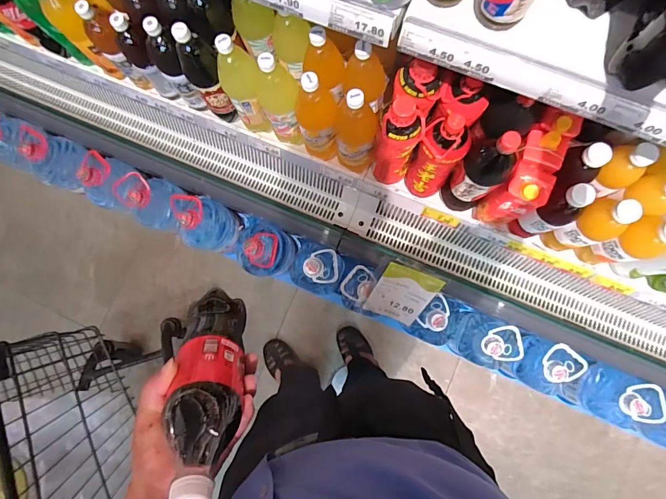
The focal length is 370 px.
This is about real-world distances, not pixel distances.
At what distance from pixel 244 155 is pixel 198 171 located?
193 millimetres

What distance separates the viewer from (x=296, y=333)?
126.1cm

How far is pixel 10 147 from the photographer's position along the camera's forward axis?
42.88 inches

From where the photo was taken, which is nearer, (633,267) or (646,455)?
(633,267)

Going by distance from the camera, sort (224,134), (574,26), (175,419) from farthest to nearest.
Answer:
(224,134) → (574,26) → (175,419)

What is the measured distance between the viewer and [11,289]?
1.292 metres

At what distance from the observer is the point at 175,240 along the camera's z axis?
1.264 meters

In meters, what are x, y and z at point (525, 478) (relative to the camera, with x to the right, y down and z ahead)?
(0.591, 0.707, 1.150)

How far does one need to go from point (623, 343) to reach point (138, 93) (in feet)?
4.529

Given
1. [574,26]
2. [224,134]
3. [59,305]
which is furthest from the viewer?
[59,305]

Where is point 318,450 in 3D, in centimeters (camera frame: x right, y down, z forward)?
(-1.3, 18.2, 33.7)

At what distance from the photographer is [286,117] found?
0.804 meters

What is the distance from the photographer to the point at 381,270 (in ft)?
3.001

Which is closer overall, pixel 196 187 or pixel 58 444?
pixel 58 444

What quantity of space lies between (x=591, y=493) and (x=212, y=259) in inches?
54.86

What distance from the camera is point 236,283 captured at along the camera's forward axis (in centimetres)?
129.9

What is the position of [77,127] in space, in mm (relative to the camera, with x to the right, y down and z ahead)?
(-802, -384, 1173)

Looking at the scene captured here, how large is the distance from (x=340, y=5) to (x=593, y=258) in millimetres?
755

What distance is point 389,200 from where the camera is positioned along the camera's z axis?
91.9 cm

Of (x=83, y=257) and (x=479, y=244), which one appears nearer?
(x=479, y=244)

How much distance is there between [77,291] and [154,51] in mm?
920

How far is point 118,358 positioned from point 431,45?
4.187 ft

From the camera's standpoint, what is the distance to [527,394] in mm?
1204
